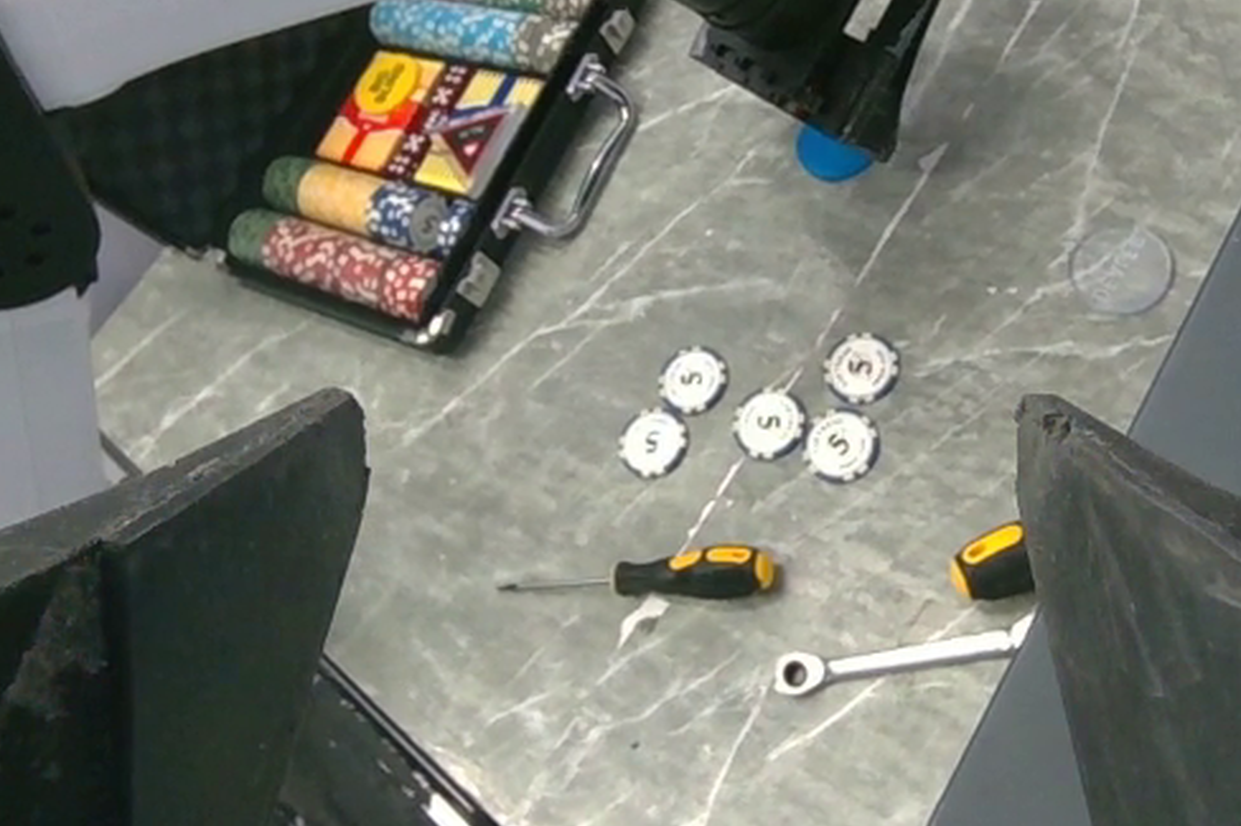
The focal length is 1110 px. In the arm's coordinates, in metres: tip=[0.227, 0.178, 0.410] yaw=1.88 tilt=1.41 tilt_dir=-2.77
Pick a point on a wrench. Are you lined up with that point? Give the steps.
Wrench: at (807, 672)
Where the gripper would land, going straight down: (1048, 760)
Error right in the image ≈ -0.105 m
Error up in the image ≈ 0.042 m
Image right, in the arm's axes = (cos(yaw), sin(yaw)) = (cos(1.88), sin(1.88)) = (-0.304, 0.953)
Image up, in the arm's axes = (-sin(yaw), cos(yaw)) = (-0.953, -0.304)
Move = error right × image right + error up × image up = -0.105 × (-0.304, 0.953) + 0.042 × (-0.953, -0.304) = (-0.008, -0.113) m
Goal = tip + move = (0.227, 0.178) + (-0.008, -0.113) = (0.219, 0.065) m
Distance to move = √((-0.008)² + (-0.113)²) = 0.113 m
Lined up (within 0.02 m)? 0.113 ≥ 0.02, so no
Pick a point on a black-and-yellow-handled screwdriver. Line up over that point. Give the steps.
Black-and-yellow-handled screwdriver: at (726, 570)
Where the gripper would land, going straight down: (1048, 760)
Error right in the image ≈ -0.138 m
Error up in the image ≈ 0.088 m
Image right, in the arm's axes = (cos(yaw), sin(yaw)) = (cos(1.88), sin(1.88)) = (-0.304, 0.953)
Image up, in the arm's axes = (-sin(yaw), cos(yaw)) = (-0.953, -0.304)
Move = error right × image right + error up × image up = -0.138 × (-0.304, 0.953) + 0.088 × (-0.953, -0.304) = (-0.042, -0.158) m
Goal = tip + move = (0.227, 0.178) + (-0.042, -0.158) = (0.185, 0.020) m
Distance to move = √((-0.042)² + (-0.158)²) = 0.163 m
Lined up already (within 0.02 m)? 0.163 ≥ 0.02, so no
